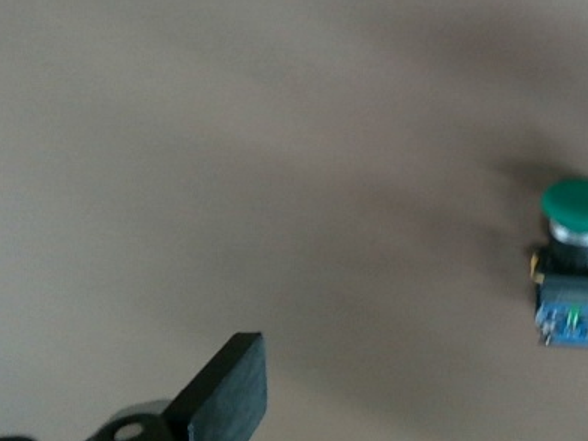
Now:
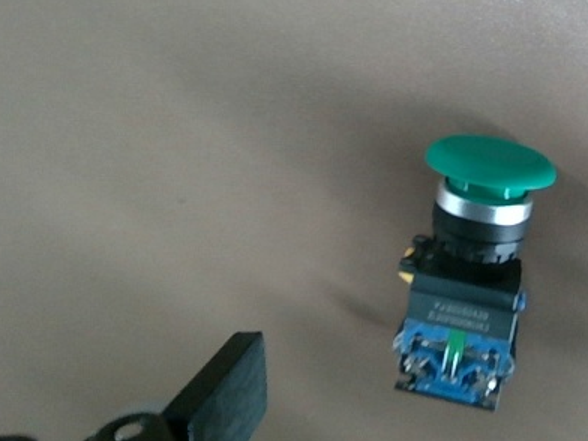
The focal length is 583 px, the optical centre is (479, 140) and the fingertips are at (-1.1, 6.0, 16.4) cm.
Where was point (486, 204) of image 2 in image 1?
[583, 234]
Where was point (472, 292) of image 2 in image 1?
[580, 282]
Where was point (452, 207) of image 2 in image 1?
[561, 238]
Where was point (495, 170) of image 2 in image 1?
[587, 215]
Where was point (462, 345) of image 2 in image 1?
[578, 312]
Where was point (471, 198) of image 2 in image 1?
[574, 232]
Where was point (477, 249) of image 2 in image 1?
[581, 260]
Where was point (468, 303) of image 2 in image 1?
[579, 289]
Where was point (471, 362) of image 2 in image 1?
[584, 322]
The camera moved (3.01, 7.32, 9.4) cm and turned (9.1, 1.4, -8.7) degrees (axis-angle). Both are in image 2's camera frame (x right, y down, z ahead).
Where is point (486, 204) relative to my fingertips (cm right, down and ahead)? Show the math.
Same point in image 1: (583, 234)
Lens distortion: small
Corrected for the turn = (583, 234) rotated by (-9.1, -1.4, 8.7) degrees = (549, 346)
Shift in y = 346 - 204 = 142 px
Pixels from centre = 346 - 140 = 206 px
Depth = (focal length * move down - pixels from centre * move ahead) / shift = (583 * 7.32 - 206 * 9.4) / 142 = (4267.56 - 1936.4) / 142 = 2331.16 / 142 = 16.4 cm
Right of the camera = (x - centre x) * depth / focal length = (486 - 479) * 16.4 / 583 = 0.2 cm
Down from the camera = (y - centre y) * depth / focal length = (204 - 140) * 16.4 / 583 = 1.8 cm
Offset = (right, down, depth) - fingertips = (0.2, 1.8, 16.4) - (-1.1, 6.0, 16.4) = (1.3, -4.2, 0.0) cm
Between the fingers? no
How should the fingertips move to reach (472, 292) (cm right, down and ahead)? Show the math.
Same point in image 1: (580, 282)
Lens distortion: small
Corrected for the turn = (580, 282) rotated by (-9.1, -1.4, 8.7) degrees = (540, 398)
Shift in y = 398 - 292 = 106 px
Pixels from centre = 398 - 140 = 258 px
Depth = (focal length * move down - pixels from centre * move ahead) / shift = (583 * 7.32 - 258 * 9.4) / 106 = (4267.56 - 2425.2) / 106 = 1842.36 / 106 = 17.4 cm
Right of the camera = (x - centre x) * depth / focal length = (472 - 479) * 17.4 / 583 = -0.2 cm
Down from the camera = (y - centre y) * depth / focal length = (292 - 140) * 17.4 / 583 = 4.5 cm
Offset = (right, down, depth) - fingertips = (-0.2, 4.5, 17.4) - (-1.1, 6.0, 16.4) = (0.9, -1.5, 1.0) cm
Between the fingers? maybe
